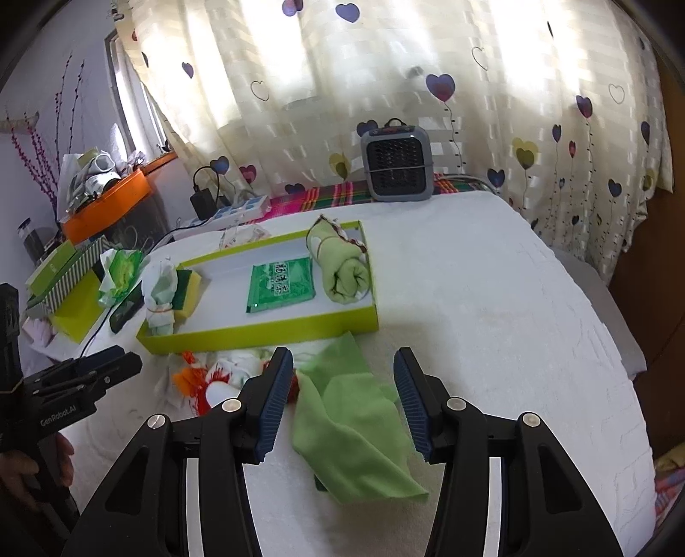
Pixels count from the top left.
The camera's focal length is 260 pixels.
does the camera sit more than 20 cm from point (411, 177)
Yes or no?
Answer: Yes
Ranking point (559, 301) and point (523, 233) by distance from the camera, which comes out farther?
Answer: Point (523, 233)
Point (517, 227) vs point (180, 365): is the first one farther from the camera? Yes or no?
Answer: Yes
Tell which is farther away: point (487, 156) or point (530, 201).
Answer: Point (530, 201)
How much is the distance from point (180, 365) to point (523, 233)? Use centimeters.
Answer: Around 45.5 cm
